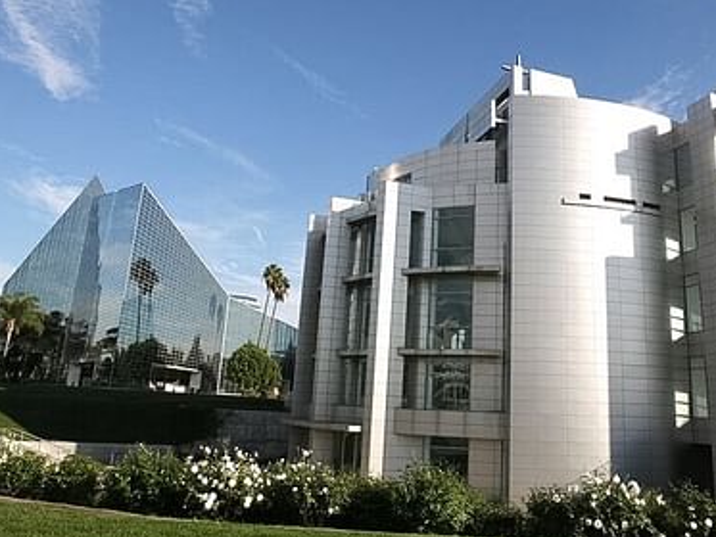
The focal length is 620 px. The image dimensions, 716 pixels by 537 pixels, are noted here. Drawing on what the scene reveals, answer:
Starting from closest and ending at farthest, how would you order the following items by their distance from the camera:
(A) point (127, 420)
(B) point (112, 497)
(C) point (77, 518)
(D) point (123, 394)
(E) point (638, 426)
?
1. (C) point (77, 518)
2. (B) point (112, 497)
3. (E) point (638, 426)
4. (A) point (127, 420)
5. (D) point (123, 394)

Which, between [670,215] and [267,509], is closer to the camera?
[267,509]

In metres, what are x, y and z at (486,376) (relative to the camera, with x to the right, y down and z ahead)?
(5.22, 4.33, 24.54)

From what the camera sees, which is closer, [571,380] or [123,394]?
[571,380]

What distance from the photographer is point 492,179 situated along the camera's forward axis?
88.7ft

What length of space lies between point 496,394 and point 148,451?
48.9ft

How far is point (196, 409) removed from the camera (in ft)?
137

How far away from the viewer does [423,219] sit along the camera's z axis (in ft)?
89.3

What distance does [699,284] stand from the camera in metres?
23.2

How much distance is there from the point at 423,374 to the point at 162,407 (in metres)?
22.2

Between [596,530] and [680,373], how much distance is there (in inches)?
620

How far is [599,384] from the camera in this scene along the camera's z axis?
22.7m

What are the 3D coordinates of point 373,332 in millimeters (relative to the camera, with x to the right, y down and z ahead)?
(749, 2647, 25911)

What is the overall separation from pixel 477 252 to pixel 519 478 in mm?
8945

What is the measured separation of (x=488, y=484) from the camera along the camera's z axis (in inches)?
925

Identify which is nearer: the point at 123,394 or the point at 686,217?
the point at 686,217

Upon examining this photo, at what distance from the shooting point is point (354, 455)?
26.9 metres

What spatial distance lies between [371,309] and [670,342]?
12.2 metres

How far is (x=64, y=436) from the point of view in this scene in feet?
125

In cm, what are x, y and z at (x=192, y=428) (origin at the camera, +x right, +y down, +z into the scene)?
(-1010, 1001, 4103)

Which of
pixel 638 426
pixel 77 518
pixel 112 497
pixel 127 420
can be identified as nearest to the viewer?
pixel 77 518

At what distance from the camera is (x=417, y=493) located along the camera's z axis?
11329 mm

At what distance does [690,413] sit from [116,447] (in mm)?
29982
